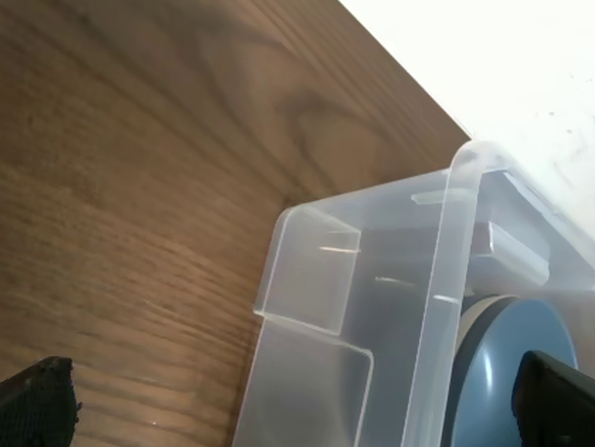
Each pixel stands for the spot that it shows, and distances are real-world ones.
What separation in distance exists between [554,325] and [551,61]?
18.9 cm

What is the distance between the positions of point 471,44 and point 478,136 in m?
0.129

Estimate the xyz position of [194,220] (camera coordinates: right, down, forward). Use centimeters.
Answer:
(-5.7, -0.2, 25.4)

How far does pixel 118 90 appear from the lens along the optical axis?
22.8 cm

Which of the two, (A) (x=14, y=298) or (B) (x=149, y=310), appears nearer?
(A) (x=14, y=298)

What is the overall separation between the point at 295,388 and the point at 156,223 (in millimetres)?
141

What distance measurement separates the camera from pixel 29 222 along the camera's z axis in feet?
0.655

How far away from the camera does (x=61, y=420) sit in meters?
0.091

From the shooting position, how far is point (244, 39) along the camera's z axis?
0.280 m

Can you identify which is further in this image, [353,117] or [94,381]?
[353,117]

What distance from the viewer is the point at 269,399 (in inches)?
11.22

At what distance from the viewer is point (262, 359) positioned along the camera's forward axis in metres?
0.282

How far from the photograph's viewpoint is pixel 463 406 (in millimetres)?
252

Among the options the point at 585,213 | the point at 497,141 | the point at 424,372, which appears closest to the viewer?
the point at 424,372

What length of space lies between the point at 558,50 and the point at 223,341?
0.302m

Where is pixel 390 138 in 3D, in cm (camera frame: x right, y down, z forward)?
(7.5, -6.9, 37.5)

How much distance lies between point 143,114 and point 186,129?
2.5 cm

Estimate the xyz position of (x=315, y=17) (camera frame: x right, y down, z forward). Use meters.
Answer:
(0.012, -0.145, 0.322)

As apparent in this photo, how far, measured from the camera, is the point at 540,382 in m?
0.081

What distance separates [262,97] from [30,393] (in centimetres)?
23.7

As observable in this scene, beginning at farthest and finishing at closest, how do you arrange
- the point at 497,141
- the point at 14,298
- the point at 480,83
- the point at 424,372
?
the point at 497,141 → the point at 480,83 → the point at 14,298 → the point at 424,372

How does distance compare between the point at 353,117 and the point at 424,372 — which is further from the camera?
the point at 353,117

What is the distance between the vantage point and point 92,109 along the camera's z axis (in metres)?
0.219
